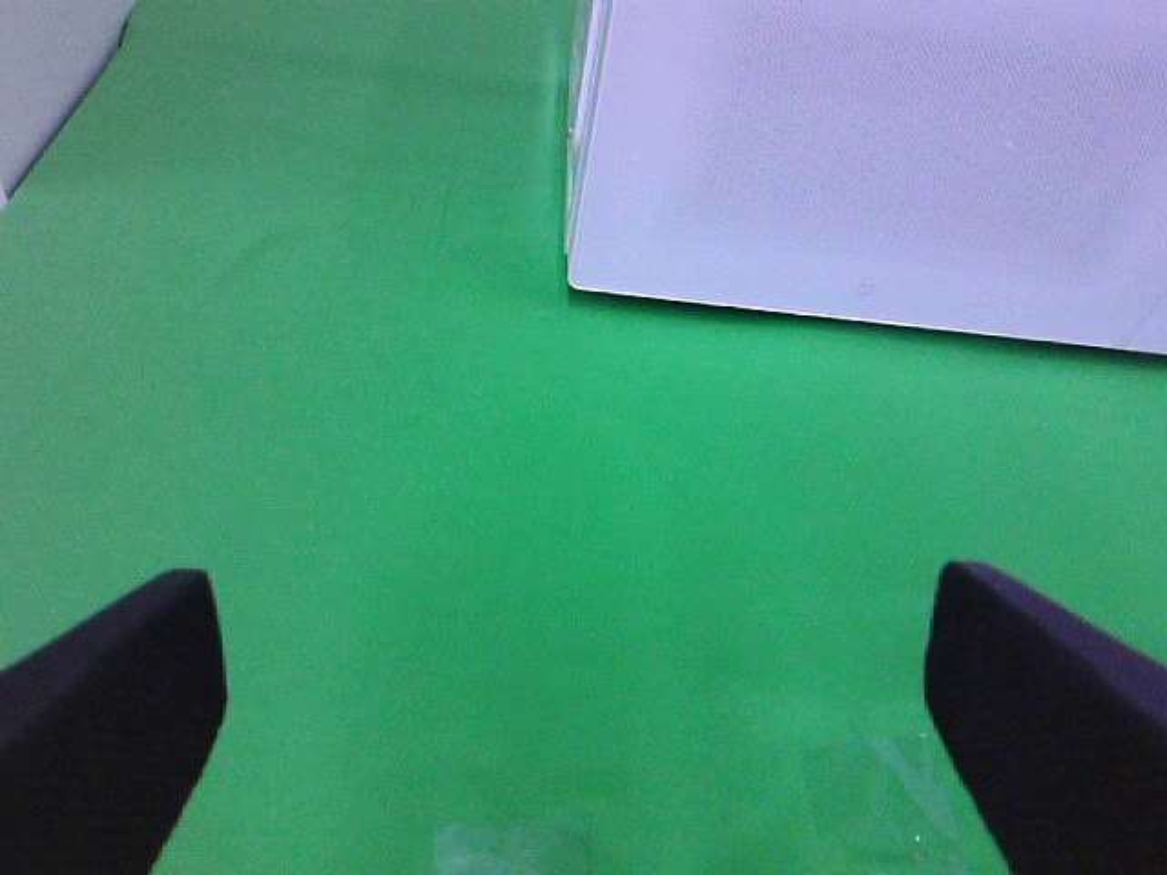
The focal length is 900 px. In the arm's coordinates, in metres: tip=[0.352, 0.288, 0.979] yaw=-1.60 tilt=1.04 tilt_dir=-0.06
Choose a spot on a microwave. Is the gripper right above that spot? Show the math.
Microwave: at (876, 164)
Spot straight below the gripper: (536, 867)
Offset right in the image ~ 0.113 m
Offset up in the image ~ 0.214 m
Image right, in the arm's axes = (cos(yaw), sin(yaw)) = (cos(-1.60), sin(-1.60)) = (-0.029, -1.000)
Image up, in the arm's axes = (-sin(yaw), cos(yaw)) = (1.000, -0.029)
Move = offset right * image right + offset up * image up = 0.113 * (-0.029, -1.000) + 0.214 * (1.000, -0.029) = (0.211, -0.119) m
Goal = tip + move = (0.352, 0.288) + (0.211, -0.119) = (0.563, 0.169) m
Length of the move = sqrt(0.211**2 + (-0.119)**2) = 0.242 m
Lined up (within 0.02 m)? 0.242 >= 0.02, so no
